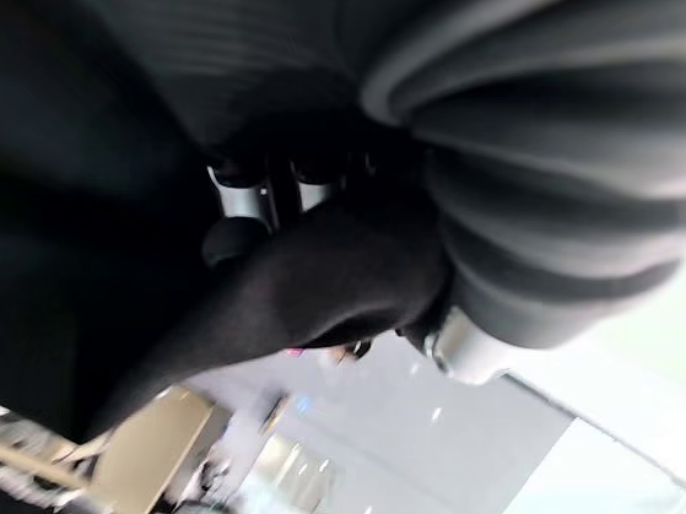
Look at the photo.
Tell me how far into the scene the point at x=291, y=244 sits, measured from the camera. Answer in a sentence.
Along the camera's viewing axis, the point at x=291, y=244 is 8.5 centimeters out.
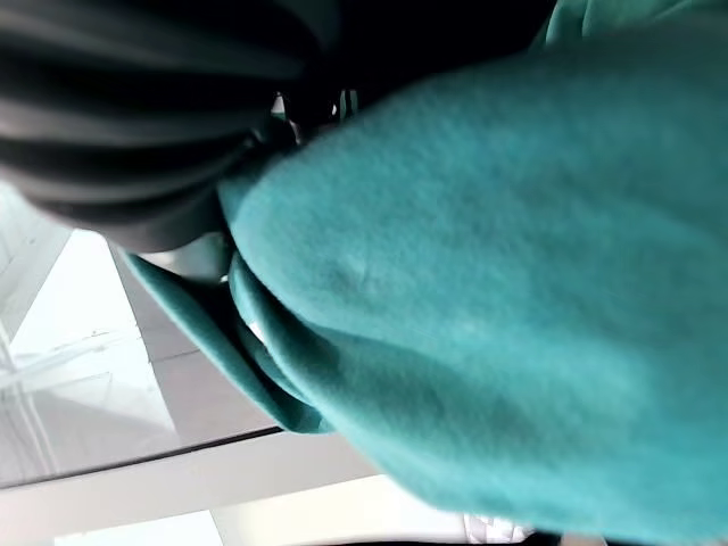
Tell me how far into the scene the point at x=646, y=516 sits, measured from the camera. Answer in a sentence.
Along the camera's viewing axis, the point at x=646, y=516 is 5.3 centimeters out.
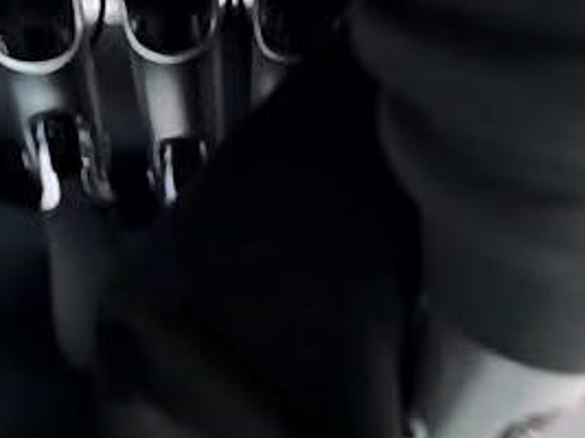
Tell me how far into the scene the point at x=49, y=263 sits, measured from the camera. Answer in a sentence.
Along the camera's viewing axis, the point at x=49, y=263 is 11.9 centimeters out.
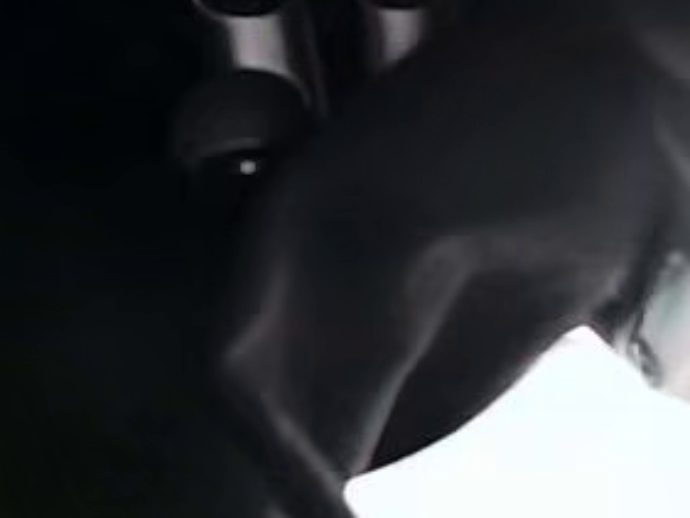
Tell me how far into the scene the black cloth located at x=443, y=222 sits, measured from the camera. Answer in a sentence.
Along the camera's viewing axis, the black cloth located at x=443, y=222 is 7.0 centimeters out.
